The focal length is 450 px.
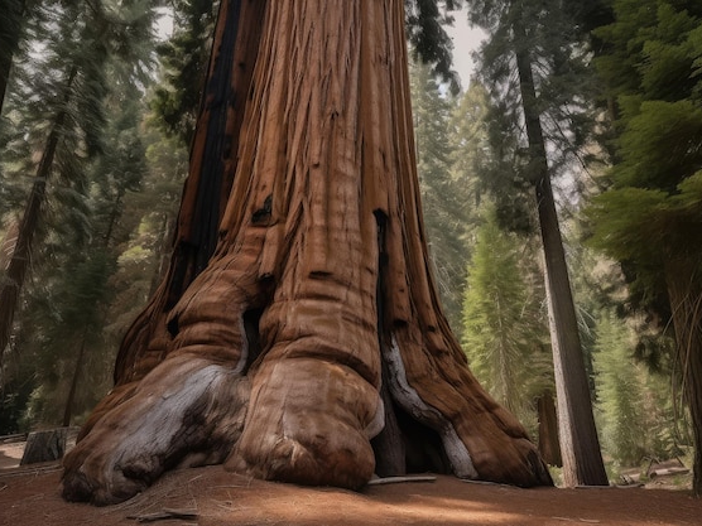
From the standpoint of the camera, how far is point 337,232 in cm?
332

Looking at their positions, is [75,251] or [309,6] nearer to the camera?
[309,6]

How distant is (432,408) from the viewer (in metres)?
3.07

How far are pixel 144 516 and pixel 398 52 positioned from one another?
181 inches

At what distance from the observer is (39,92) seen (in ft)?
34.6

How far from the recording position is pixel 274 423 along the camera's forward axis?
2225mm

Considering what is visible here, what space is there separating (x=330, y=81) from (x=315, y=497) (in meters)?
3.30

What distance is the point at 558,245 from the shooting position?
9106mm

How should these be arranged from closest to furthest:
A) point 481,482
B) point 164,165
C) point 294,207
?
1. point 481,482
2. point 294,207
3. point 164,165

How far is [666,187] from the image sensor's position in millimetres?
3900

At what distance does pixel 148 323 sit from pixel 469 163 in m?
22.6

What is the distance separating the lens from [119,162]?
61.1 ft

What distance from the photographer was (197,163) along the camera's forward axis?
4.70 metres

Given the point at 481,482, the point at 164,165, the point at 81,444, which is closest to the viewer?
the point at 81,444

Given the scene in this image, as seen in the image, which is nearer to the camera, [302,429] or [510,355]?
[302,429]

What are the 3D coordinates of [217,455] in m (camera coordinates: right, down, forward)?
(-0.72, 1.04, 2.41)

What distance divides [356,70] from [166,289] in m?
2.66

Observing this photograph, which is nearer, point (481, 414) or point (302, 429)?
point (302, 429)

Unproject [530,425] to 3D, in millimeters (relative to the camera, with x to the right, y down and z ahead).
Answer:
(7074, 6416, 18038)

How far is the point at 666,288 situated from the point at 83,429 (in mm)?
6005

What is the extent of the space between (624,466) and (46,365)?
84.9ft

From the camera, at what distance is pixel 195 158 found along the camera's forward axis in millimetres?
4736

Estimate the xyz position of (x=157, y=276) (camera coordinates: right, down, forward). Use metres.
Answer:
(-5.96, 0.43, 13.73)
